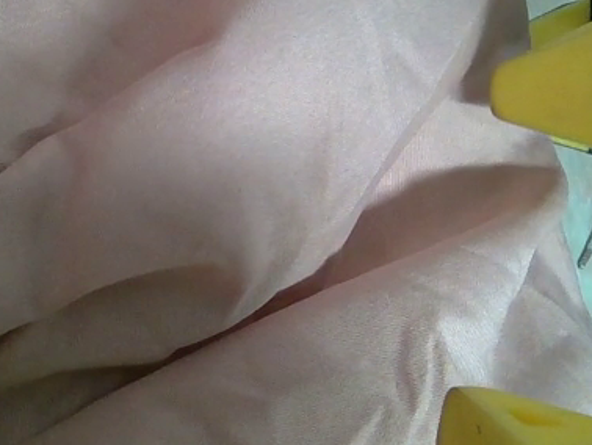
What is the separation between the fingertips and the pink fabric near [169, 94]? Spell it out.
five centimetres
